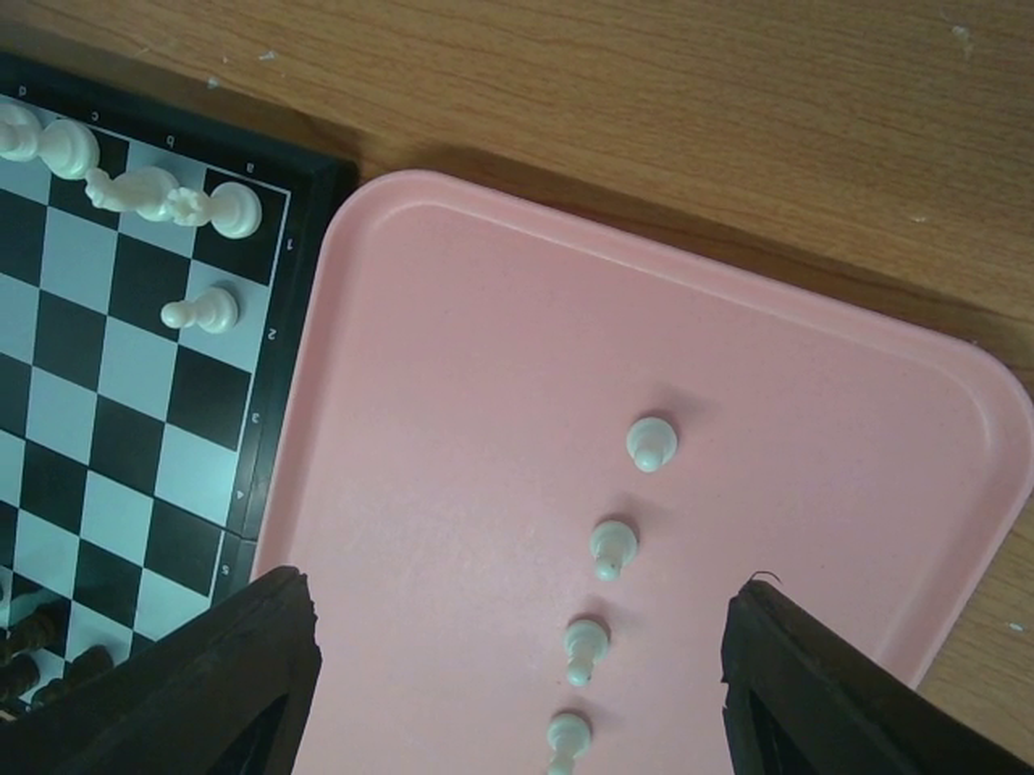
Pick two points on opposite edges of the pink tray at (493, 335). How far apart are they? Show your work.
True span ≈ 22.6 cm
Edge pixels: (280, 455), (966, 601)
Span in pixels = √((966 - 280)² + (601 - 455)²) = 701 px
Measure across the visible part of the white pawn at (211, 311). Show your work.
True span ≈ 2.3 cm
Edge pixels: (170, 327), (235, 303)
Span in pixels = √((235 - 170)² + (327 - 303)²) = 69 px
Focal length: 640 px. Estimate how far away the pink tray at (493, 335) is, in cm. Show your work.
Depth = focal length × true span / span in pixels = 640 × 22.6 / 701 = 20.6 cm
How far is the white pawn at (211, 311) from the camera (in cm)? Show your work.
Depth = focal length × true span / span in pixels = 640 × 2.3 / 69 = 21.3 cm
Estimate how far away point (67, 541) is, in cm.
26.0
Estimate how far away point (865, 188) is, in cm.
17.8
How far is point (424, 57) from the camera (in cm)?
20.2
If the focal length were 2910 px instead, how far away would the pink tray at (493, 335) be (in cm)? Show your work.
Depth = focal length × true span / span in pixels = 2910 × 22.6 / 701 = 93.8 cm
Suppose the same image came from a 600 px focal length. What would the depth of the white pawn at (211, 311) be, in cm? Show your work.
Depth = focal length × true span / span in pixels = 600 × 2.3 / 69 = 20.0 cm
